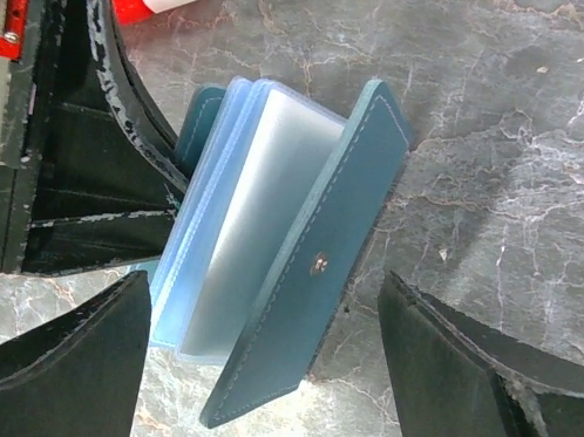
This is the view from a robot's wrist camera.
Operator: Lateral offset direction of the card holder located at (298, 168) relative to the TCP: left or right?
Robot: To bring the tool in line with the card holder located at (298, 168), nudge it right.
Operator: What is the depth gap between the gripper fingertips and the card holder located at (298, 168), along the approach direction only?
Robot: Ignoring sideways offset, the card holder located at (298, 168) is ahead of the fingertips along the gripper's pointing direction by 0.039 meters.
